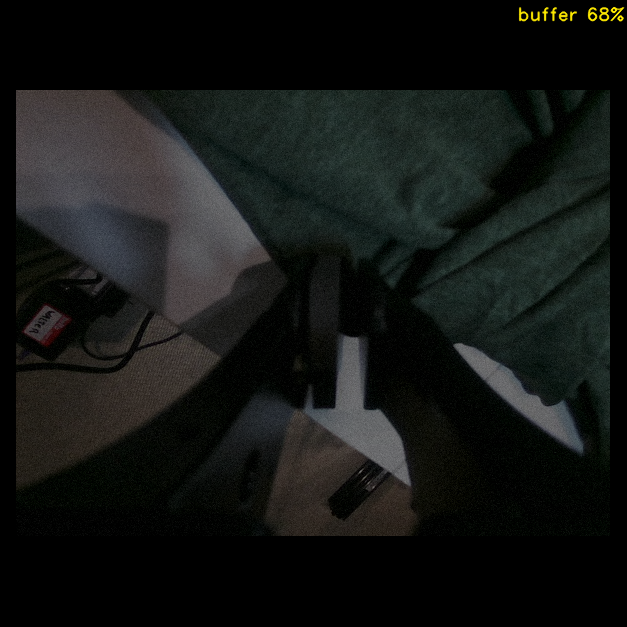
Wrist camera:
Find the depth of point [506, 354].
13.3 centimeters
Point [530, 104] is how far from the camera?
11.1 centimeters
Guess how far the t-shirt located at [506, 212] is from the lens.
11.5 centimeters
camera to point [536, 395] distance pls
14.8 centimeters
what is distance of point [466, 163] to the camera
11.6 centimeters
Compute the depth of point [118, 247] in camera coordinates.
11.1 centimeters
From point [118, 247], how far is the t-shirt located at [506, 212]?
12.7 centimeters
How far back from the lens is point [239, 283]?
12.2 centimeters
